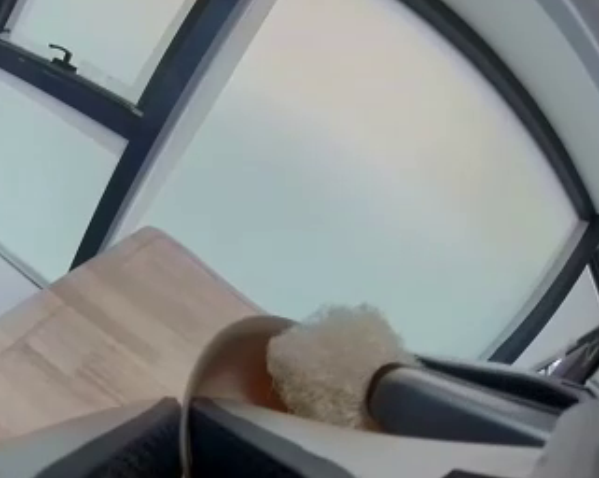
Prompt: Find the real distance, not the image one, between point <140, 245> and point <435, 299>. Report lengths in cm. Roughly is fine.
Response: approximately 106 cm

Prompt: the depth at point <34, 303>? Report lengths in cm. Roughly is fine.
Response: approximately 20 cm

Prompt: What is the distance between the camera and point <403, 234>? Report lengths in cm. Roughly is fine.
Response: approximately 102 cm

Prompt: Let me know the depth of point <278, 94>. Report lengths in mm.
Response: approximately 853 mm

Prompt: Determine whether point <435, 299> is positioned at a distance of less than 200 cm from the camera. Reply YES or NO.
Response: YES

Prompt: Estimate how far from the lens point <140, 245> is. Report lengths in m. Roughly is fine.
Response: approximately 0.46 m

